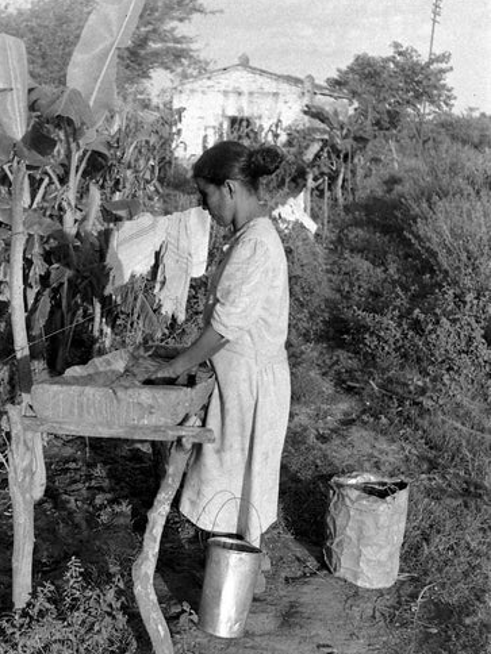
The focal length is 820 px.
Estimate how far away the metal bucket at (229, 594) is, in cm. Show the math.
Edge pixels: (236, 537), (223, 638)
Physical size ≈ 40.3 cm
Size in pixels = √((236 - 223)² + (638 - 537)²) = 102 px
Depth = focal length × physical size / size in pixels = 820 × 40.3 / 102 = 324.0 cm
